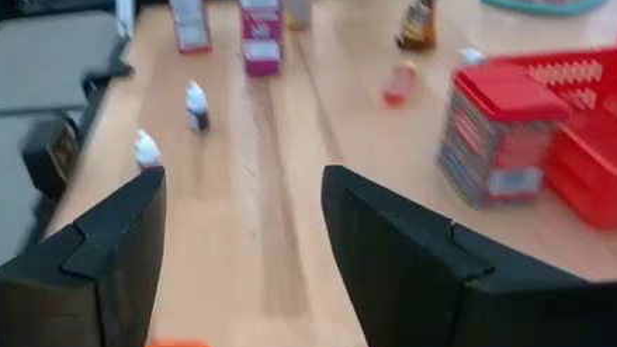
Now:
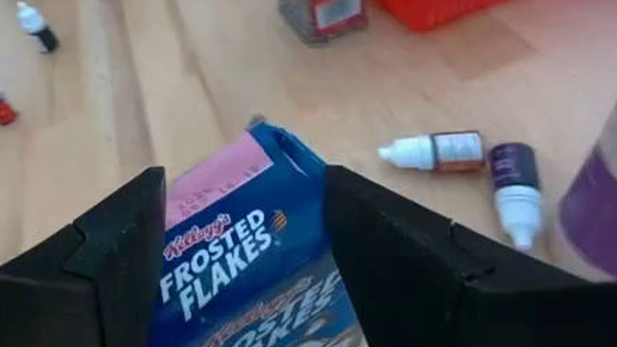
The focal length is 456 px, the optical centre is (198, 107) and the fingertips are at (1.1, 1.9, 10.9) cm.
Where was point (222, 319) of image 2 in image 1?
out of view
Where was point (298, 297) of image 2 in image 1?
out of view
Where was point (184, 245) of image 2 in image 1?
out of view
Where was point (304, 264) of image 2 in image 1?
out of view
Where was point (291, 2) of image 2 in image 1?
[458, 158]
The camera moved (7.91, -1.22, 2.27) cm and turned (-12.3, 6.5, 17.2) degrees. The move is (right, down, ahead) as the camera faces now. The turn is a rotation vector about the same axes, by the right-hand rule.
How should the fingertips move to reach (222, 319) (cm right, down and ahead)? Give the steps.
In image 1: out of view, so can't triangulate
Estimated depth ≈ 9.5 cm
Right of the camera = (x − centre x) × depth ÷ focal length = (222 − 198) × 9.5 ÷ 456 = 0.5 cm
Down from the camera = (y − centre y) × depth ÷ focal length = (319 − 107) × 9.5 ÷ 456 = 4.4 cm
Offset = (right, down, depth) − fingertips = (0.5, 4.4, 9.5) − (1.1, 1.9, 10.9) = (-0.6, 2.5, -1.4) cm
Between the fingers? no
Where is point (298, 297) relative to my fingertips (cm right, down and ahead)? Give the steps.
In image 1: out of view, so can't triangulate
Estimated depth ≈ 10.4 cm
Right of the camera = (x − centre x) × depth ÷ focal length = (298 − 198) × 10.4 ÷ 456 = 2.3 cm
Down from the camera = (y − centre y) × depth ÷ focal length = (297 − 107) × 10.4 ÷ 456 = 4.3 cm
Offset = (right, down, depth) − fingertips = (2.3, 4.3, 10.4) − (1.1, 1.9, 10.9) = (1.2, 2.4, -0.5) cm
Between the fingers? no
